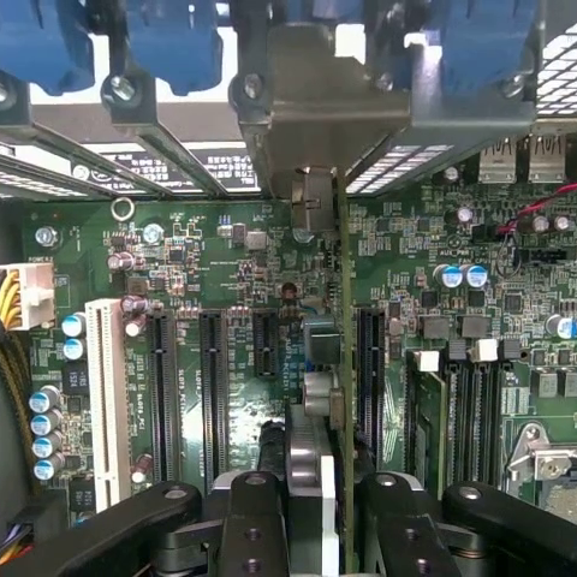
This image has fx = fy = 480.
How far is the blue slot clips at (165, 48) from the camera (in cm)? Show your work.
True size ≈ 1.2 cm
Edge pixels: (130, 48), (221, 48)
Apparent size = 221 - 130 = 91 px
Distance = focal length * true size / apparent size = 480 * 1.2 / 91 = 6.3 cm
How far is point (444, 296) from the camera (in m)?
0.186
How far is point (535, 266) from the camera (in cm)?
18.5
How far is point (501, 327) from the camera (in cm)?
18.8
